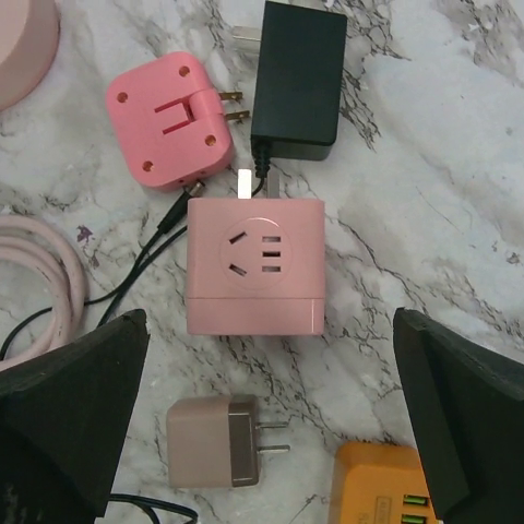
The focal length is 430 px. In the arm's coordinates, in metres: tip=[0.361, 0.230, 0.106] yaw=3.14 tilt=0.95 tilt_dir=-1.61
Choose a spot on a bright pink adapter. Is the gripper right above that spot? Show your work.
Bright pink adapter: at (168, 117)
Where the gripper would land: (272, 317)
Error right in the picture: about -0.053 m
Error up in the picture: about 0.104 m
Picture right, in the arm's axes = (cos(yaw), sin(yaw)) = (cos(3.14), sin(3.14)) = (-1.000, 0.002)
Picture up, in the arm's axes = (-sin(yaw), cos(yaw)) = (-0.002, -1.000)
Move = error right * picture right + error up * picture up = -0.053 * (-1.000, 0.002) + 0.104 * (-0.002, -1.000) = (0.053, -0.104) m
Target = tip + move = (0.361, 0.230) + (0.053, -0.104) = (0.414, 0.126) m
Length of the move = sqrt(0.053^2 + (-0.104)^2) = 0.117 m
Lined up (within 0.02 m)? 0.117 >= 0.02, so no
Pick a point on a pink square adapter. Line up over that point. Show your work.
Pink square adapter: at (255, 264)
Where the gripper would land: (272, 317)
Error right in the picture: about -0.007 m
Error up in the picture: about 0.022 m
Picture right, in the arm's axes = (cos(yaw), sin(yaw)) = (cos(3.14), sin(3.14)) = (-1.000, 0.002)
Picture up, in the arm's axes = (-sin(yaw), cos(yaw)) = (-0.002, -1.000)
Move = error right * picture right + error up * picture up = -0.007 * (-1.000, 0.002) + 0.022 * (-0.002, -1.000) = (0.007, -0.022) m
Target = tip + move = (0.361, 0.230) + (0.007, -0.022) = (0.368, 0.208) m
Length of the move = sqrt(0.007^2 + (-0.022)^2) = 0.023 m
Lined up before the move (within 0.02 m)? 0.023 >= 0.02, so no
